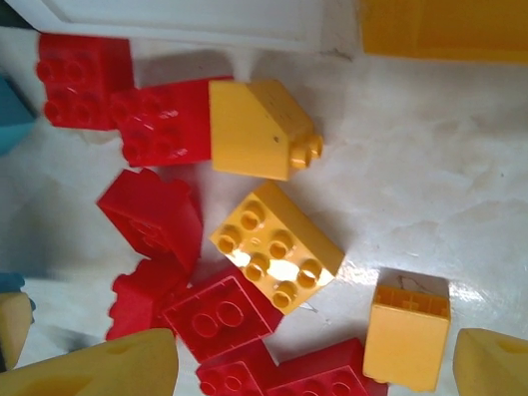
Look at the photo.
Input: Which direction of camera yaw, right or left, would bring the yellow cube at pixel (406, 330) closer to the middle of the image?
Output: right
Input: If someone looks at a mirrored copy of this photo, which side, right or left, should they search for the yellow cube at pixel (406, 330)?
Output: left
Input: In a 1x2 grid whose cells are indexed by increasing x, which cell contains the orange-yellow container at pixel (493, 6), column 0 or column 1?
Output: column 1
